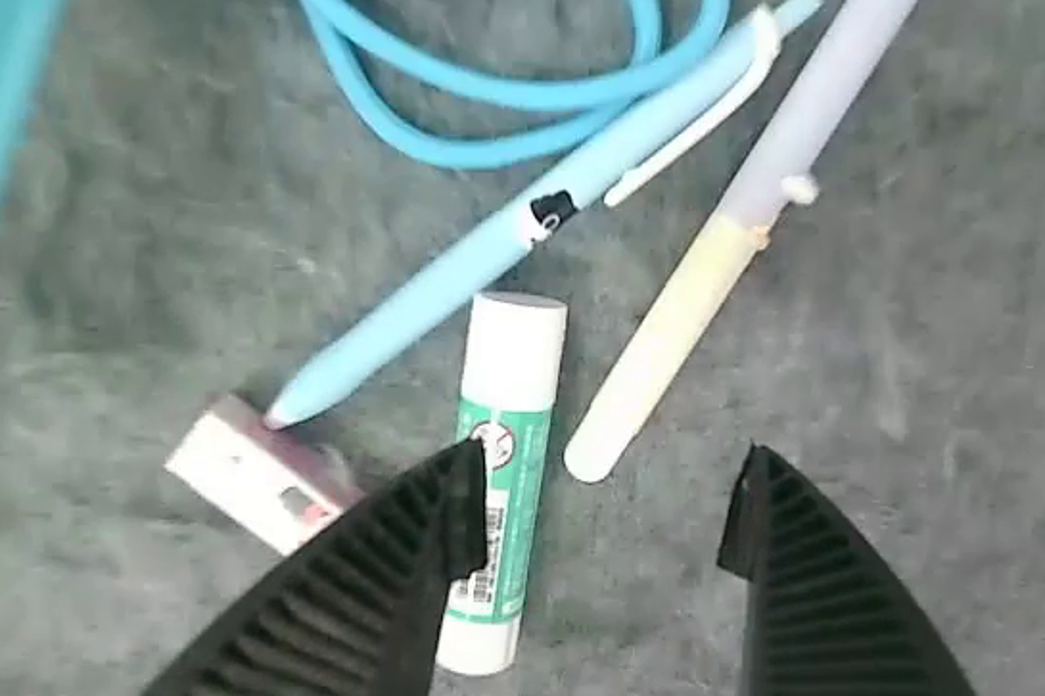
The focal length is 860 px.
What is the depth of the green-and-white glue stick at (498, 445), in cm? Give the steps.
Physical span ~ 8.5 cm
Endpoints: (464, 673), (522, 295)
Span in the image = sqrt((522 - 464)**2 + (673 - 295)**2) = 382 px
Depth = focal length * physical span / span in the image = 860 * 8.5 / 382 = 19.1 cm
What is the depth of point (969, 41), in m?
0.194
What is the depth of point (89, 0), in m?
0.198
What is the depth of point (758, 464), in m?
0.126
